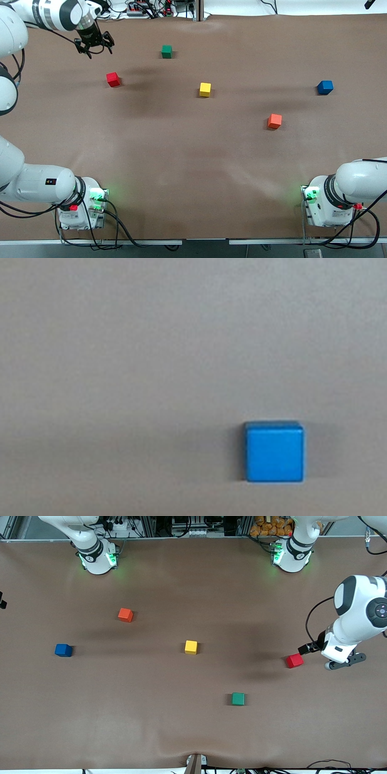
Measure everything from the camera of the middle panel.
Estimate depth: the deep blue matte cube located at (275,452).
[A] 263 millimeters
[B] 571 millimeters
[B] 571 millimeters

What's the deep blue matte cube located at (275,452)'s width?
[A] 53 millimeters
[B] 30 millimeters
[A] 53 millimeters

